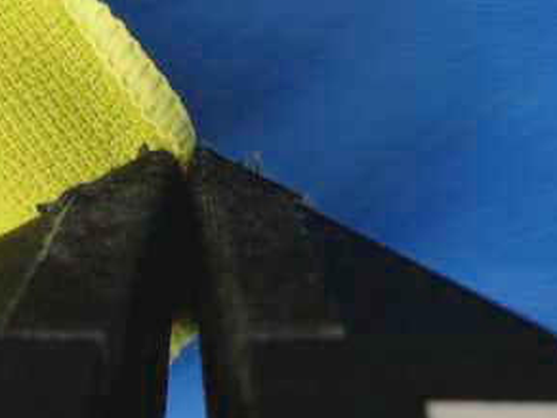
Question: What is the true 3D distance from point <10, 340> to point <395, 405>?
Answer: 27 millimeters.

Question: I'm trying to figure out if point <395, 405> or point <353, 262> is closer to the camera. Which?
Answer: Point <395, 405>.

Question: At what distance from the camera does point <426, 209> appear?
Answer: 213 millimeters.

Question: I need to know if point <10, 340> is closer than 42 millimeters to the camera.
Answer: Nope.

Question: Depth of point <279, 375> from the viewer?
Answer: 87 millimeters.

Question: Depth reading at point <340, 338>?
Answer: 91 millimeters.

